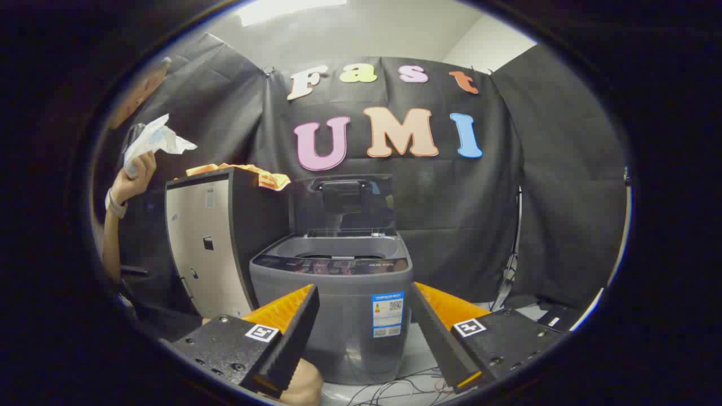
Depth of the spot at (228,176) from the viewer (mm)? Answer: It's roughly 317 mm from the lens.
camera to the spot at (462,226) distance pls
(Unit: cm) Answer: Its depth is about 81.3 cm.
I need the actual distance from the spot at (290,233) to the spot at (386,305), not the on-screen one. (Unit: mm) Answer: The distance is about 465 mm.
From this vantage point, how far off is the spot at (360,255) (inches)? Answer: It's 21.7 in away.
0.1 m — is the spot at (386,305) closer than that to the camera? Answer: No
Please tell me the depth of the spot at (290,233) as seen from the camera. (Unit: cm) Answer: That's 61.6 cm.
